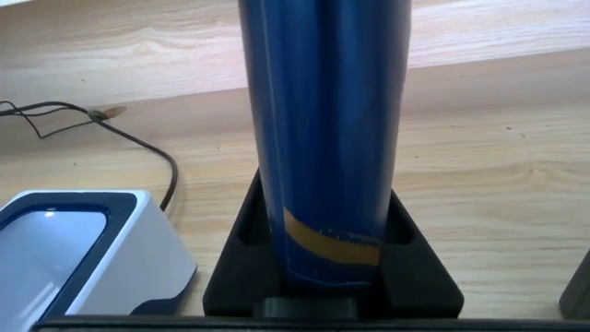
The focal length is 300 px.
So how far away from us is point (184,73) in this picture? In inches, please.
17.0 in
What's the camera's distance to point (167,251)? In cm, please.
16.0 cm
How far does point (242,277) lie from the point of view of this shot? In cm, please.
6.9 cm
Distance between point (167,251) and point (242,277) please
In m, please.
0.109 m
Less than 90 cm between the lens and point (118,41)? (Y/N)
Y
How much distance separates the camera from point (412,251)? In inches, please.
3.0 in
